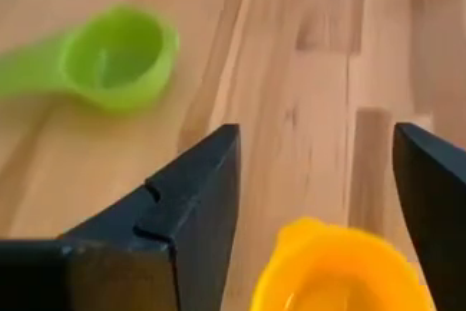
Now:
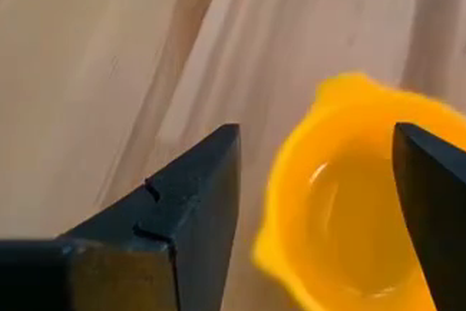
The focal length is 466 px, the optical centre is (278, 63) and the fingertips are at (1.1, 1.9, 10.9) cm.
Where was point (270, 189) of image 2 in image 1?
[253, 309]
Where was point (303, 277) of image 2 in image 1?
out of view
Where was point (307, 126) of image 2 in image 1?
[277, 261]
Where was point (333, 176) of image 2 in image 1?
[301, 301]
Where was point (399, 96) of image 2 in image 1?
[345, 232]
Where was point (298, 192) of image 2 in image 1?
out of view
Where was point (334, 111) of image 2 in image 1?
[296, 247]
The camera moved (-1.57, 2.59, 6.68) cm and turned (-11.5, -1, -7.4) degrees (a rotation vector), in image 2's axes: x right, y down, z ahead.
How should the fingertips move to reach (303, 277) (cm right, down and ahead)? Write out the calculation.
Match in image 1: out of view, so can't triangulate
Depth ≈ 13.6 cm
Right of the camera = (x − centre x) × depth / focal length = (303 − 278) × 13.6 / 466 = 0.7 cm
Down from the camera = (y − centre y) × depth / focal length = (277 − 63) × 13.6 / 466 = 6.2 cm
Offset = (right, down, depth) − fingertips = (0.7, 6.2, 13.6) − (1.1, 1.9, 10.9) = (-0.4, 4.3, 2.7) cm
Between the fingers? no
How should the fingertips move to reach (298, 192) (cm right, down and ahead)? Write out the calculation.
Match in image 1: out of view, so can't triangulate
Depth ≈ 15.3 cm
Right of the camera = (x − centre x) × depth / focal length = (298 − 278) × 15.3 / 466 = 0.7 cm
Down from the camera = (y − centre y) × depth / focal length = (192 − 63) × 15.3 / 466 = 4.2 cm
Offset = (right, down, depth) − fingertips = (0.7, 4.2, 15.3) − (1.1, 1.9, 10.9) = (-0.4, 2.3, 4.4) cm
Between the fingers? no
